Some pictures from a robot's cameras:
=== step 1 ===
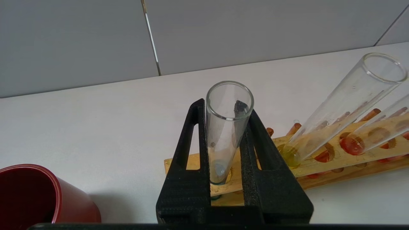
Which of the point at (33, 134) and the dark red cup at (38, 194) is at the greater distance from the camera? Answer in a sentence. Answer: I think the point at (33, 134).
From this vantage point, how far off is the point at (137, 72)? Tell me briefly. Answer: 33.2 centimeters, roughly.
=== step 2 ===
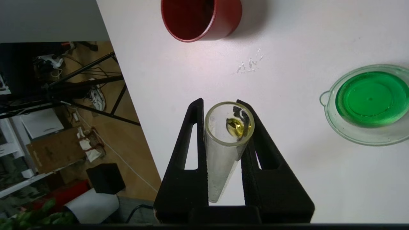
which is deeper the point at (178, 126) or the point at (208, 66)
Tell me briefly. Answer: The point at (178, 126), I'd say.
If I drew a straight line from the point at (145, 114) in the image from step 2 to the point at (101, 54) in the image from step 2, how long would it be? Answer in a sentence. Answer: That's roughly 157.4 centimeters.
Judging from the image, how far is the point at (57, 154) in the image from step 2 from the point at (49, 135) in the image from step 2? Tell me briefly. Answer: 34.9 centimeters or so.
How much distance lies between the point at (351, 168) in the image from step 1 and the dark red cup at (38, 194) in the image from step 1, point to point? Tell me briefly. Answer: Approximately 32.9 centimeters.
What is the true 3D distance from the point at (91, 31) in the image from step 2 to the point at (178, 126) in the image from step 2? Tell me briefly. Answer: 62.1 centimeters or so.
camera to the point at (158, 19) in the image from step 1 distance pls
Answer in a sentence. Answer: The point at (158, 19) in the image from step 1 sits about 26.3 centimeters away.
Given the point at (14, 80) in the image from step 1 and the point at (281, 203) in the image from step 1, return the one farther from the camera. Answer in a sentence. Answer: It's the point at (14, 80) in the image from step 1.
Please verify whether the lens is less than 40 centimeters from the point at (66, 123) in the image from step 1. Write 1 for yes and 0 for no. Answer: 1
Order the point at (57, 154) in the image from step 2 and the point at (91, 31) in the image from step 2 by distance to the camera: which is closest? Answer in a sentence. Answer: The point at (91, 31) in the image from step 2 is closer to the camera.
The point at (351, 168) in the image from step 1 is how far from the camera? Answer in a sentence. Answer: It's 23.3 centimeters away.
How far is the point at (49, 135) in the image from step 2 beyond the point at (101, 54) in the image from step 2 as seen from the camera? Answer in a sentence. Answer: The point at (49, 135) in the image from step 2 sits 53.3 centimeters further back.
